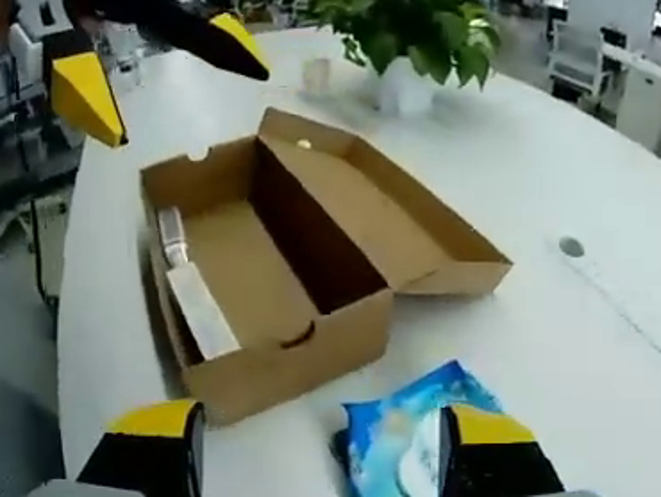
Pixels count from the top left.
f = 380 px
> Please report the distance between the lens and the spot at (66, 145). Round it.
The distance from the camera to the spot at (66, 145) is 202 cm.
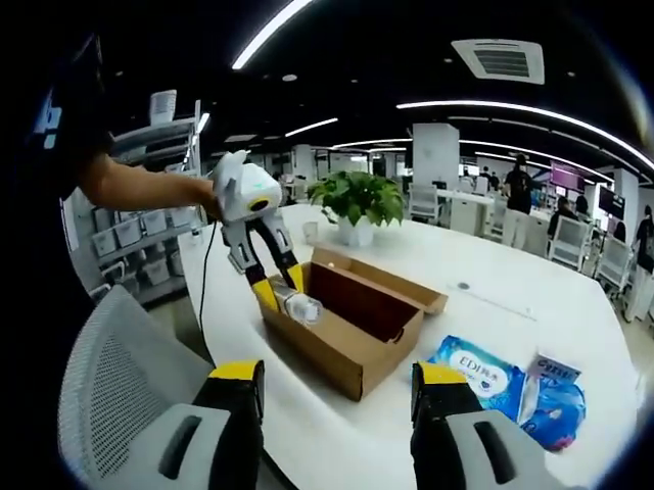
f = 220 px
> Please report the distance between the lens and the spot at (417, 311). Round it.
The distance from the camera to the spot at (417, 311) is 33 cm.
